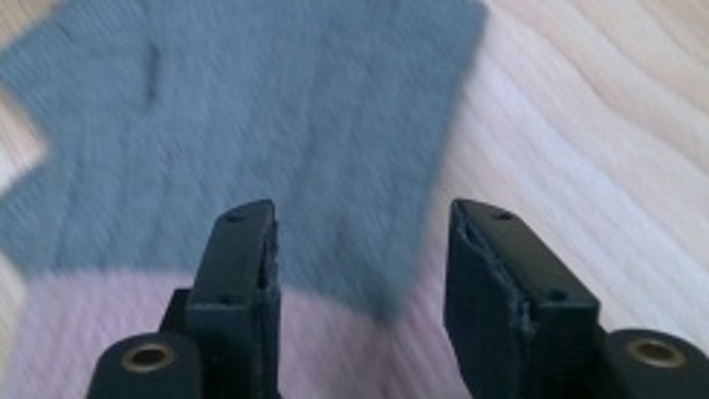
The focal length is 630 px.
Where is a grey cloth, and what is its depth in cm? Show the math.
Position in the image: (238, 76)
Edge pixels: (5, 82), (444, 133)
Size in pixels = sqrt((444 - 5)**2 + (133 - 82)**2) = 442 px
Physical size ~ 12.8 cm
Distance from the camera = focal length * physical size / size in pixels = 630 * 12.8 / 442 = 18.2 cm
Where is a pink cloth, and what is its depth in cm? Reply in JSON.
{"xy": [371, 383], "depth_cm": 15.6}
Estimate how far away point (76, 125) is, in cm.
17.6
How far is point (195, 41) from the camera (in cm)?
17.9
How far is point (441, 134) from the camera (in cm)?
17.0
